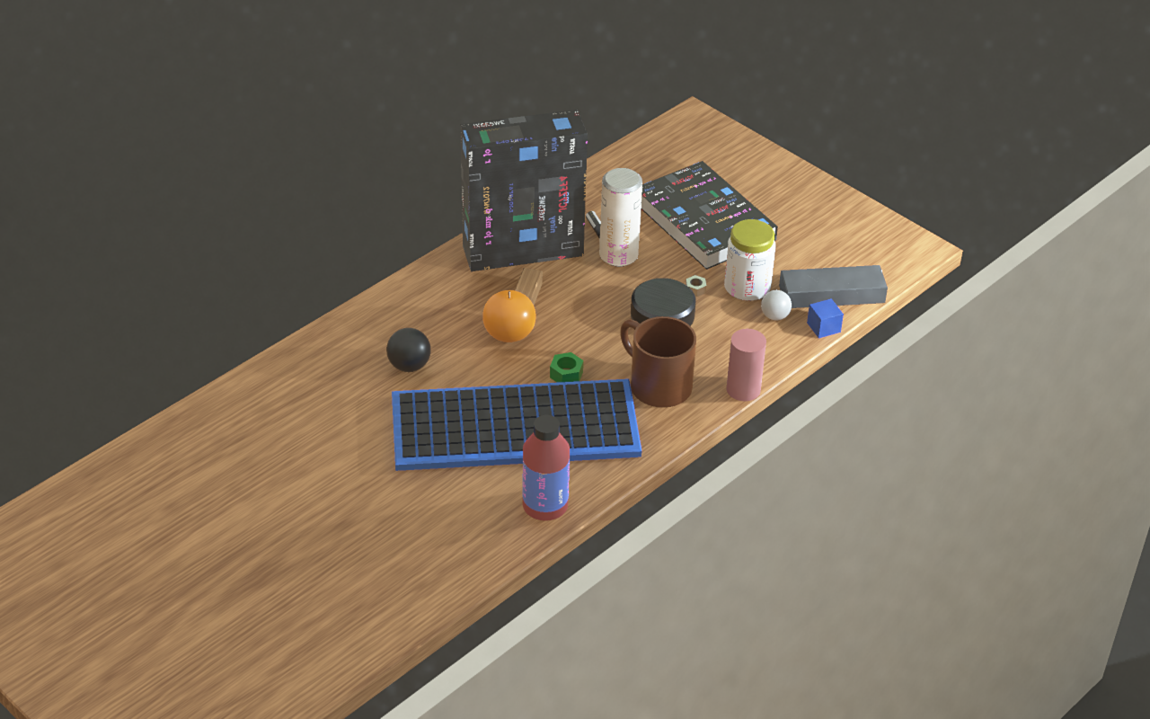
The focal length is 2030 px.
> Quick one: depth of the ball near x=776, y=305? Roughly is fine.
2.7 metres or so.
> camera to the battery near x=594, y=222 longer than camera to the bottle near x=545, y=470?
yep
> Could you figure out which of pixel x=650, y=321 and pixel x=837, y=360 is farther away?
Pixel x=837, y=360, it's more distant.
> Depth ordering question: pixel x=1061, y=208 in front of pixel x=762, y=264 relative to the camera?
nope
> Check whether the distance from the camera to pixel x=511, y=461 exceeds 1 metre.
yep
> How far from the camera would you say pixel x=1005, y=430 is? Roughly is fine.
I'd estimate 2.2 metres.
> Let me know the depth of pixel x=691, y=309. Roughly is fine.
Pixel x=691, y=309 sits about 2.6 metres away.
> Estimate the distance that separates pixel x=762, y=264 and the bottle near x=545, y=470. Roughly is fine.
I get 0.5 metres.
